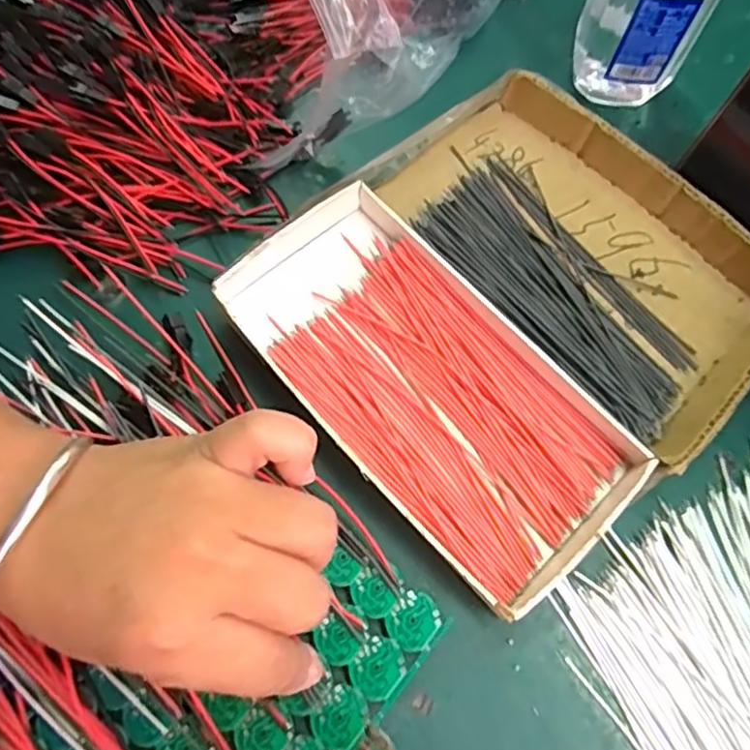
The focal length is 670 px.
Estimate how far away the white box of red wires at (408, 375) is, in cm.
29.8
